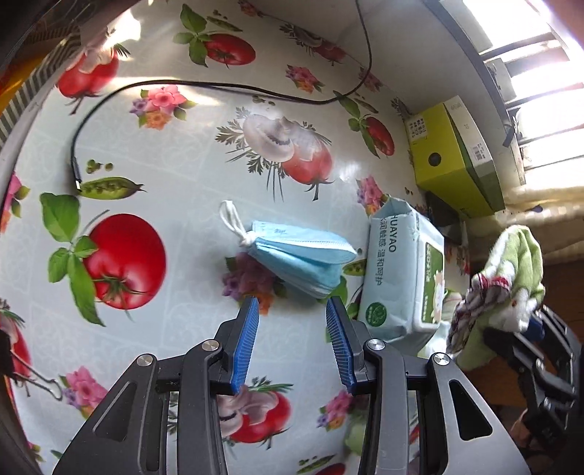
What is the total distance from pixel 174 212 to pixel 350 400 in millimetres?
261

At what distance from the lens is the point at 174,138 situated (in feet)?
0.493

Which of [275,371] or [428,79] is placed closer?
[275,371]

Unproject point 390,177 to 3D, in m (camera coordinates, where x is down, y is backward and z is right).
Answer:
(-0.096, -0.286, 0.141)

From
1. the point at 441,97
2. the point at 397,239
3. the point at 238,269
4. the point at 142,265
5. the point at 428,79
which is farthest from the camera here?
the point at 441,97

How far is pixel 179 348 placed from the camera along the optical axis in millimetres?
137

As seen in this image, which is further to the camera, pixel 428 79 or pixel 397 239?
pixel 428 79

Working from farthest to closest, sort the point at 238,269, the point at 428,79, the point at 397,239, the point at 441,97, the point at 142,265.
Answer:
the point at 441,97
the point at 428,79
the point at 397,239
the point at 238,269
the point at 142,265

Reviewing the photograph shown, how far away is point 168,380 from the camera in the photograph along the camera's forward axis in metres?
0.062

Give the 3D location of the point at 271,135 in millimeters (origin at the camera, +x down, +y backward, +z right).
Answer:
(-105, -196, -18)

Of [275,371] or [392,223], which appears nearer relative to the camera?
[275,371]

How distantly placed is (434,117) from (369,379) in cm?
41.9

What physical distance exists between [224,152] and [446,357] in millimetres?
200

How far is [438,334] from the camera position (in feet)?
0.775

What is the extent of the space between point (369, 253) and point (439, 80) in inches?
14.49

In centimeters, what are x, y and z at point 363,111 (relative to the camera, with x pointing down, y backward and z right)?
(-20.1, -28.3, 11.0)

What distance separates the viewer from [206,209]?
0.161 metres

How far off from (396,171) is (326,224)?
0.575 ft

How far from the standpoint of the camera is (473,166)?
23.4 centimetres

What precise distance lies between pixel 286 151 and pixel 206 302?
0.152 metres

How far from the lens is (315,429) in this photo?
18.1 centimetres

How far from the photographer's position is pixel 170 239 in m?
0.145

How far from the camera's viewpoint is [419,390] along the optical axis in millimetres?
62
